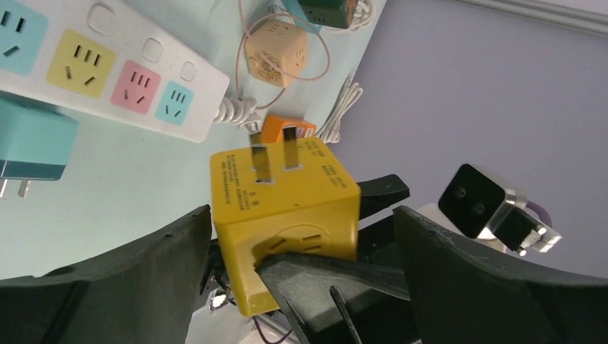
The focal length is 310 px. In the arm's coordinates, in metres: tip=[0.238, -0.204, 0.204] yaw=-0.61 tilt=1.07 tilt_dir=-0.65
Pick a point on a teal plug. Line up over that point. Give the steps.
Teal plug: pixel (39, 132)
Going straight down, the gripper lands at: (302, 211)
Gap right in the image ~ -0.027 m
Gap up in the image ~ -0.003 m
Image right, in the arm's axes = (cos(yaw), sin(yaw)) = (cos(-0.61), sin(-0.61)) = (0.820, -0.573)
Image up, in the arm's axes = (-sin(yaw), cos(yaw)) = (0.573, 0.820)
Move = gap right * image right + gap up * image up = -0.027 * (0.820, -0.573) + (-0.003) * (0.573, 0.820) = (-0.024, 0.013) m
Goal = tip + move = (0.238, -0.204) + (-0.024, 0.013) = (0.214, -0.191) m
Distance to move = sqrt((-0.024)**2 + 0.013**2) = 0.027 m
Lined up already (within 0.02 m)? 0.027 >= 0.02, so no
